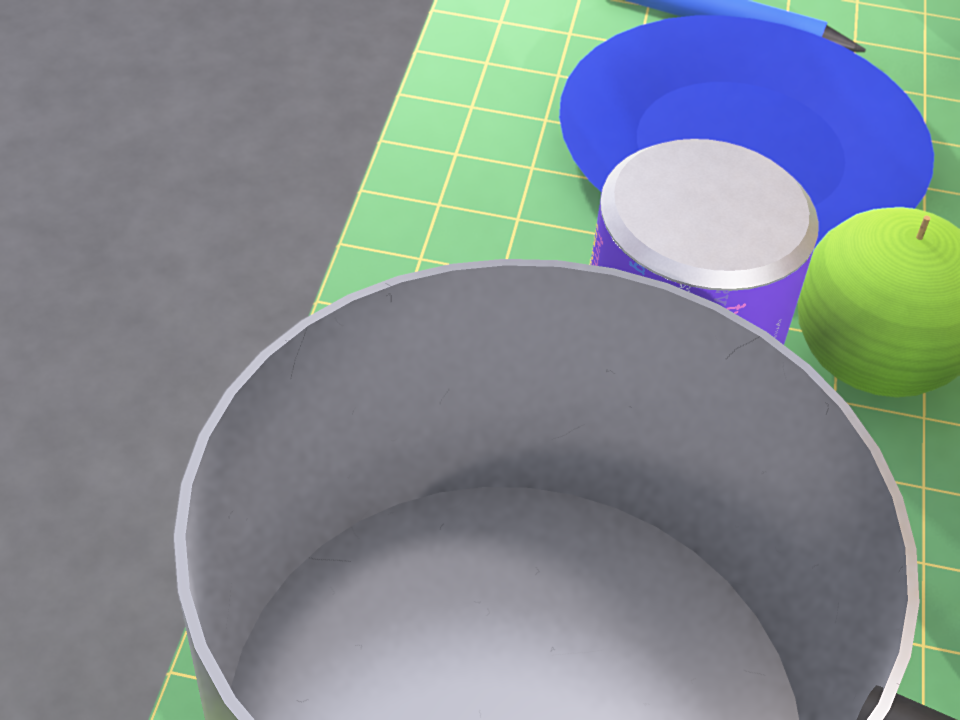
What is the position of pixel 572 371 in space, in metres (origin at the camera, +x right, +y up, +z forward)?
(0.031, -0.004, 0.500)

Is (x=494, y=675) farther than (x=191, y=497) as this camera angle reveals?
Yes

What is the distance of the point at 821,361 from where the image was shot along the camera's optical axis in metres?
0.580

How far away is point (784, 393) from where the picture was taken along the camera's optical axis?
1.496 ft

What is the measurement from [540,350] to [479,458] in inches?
2.31

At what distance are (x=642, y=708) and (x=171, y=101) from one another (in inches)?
68.84

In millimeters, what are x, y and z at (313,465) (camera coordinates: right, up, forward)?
(-55, -35, 490)

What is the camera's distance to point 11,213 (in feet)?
6.318

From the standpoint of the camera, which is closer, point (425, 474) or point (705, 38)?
point (425, 474)

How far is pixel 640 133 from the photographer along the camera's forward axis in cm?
69.0

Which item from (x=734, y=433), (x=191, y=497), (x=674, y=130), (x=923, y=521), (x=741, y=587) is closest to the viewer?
(x=191, y=497)

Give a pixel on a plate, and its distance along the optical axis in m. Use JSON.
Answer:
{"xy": [754, 107], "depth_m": 0.708}

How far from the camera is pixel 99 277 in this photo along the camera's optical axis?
1.858m

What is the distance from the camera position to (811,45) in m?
0.726

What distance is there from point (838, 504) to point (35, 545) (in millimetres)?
1289

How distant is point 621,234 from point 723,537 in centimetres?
11.3

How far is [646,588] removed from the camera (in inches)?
20.52

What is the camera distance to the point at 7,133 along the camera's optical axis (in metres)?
2.031
